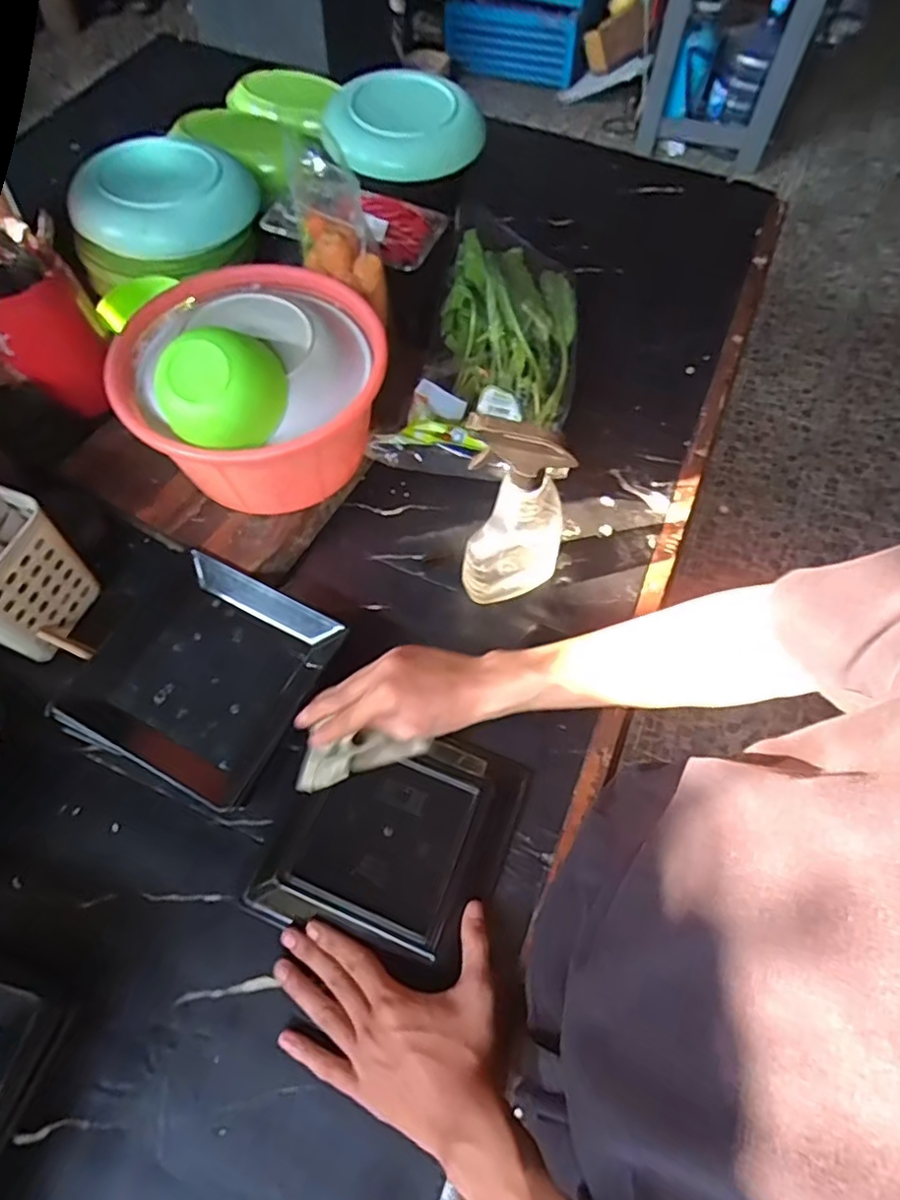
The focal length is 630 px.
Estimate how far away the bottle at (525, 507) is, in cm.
57.4
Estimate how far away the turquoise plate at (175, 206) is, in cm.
85.4
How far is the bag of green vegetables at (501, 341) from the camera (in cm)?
76.6
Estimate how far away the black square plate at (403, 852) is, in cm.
53.4
